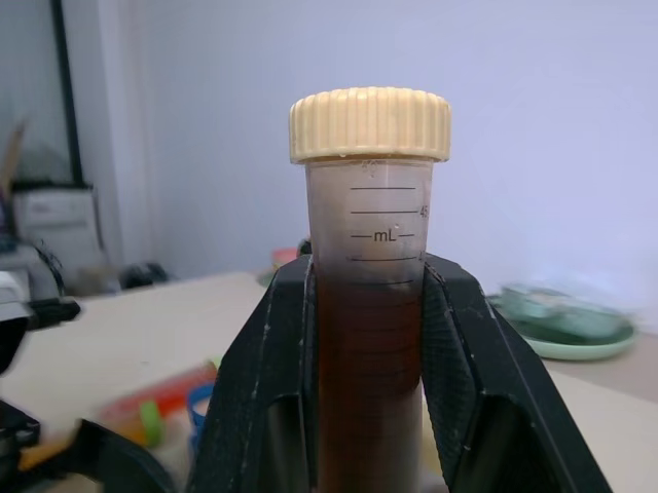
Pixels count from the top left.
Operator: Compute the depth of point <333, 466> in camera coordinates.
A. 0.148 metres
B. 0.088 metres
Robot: B
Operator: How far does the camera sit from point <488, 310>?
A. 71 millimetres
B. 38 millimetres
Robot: A
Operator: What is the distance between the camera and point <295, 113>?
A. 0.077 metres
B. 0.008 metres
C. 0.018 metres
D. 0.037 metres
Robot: A
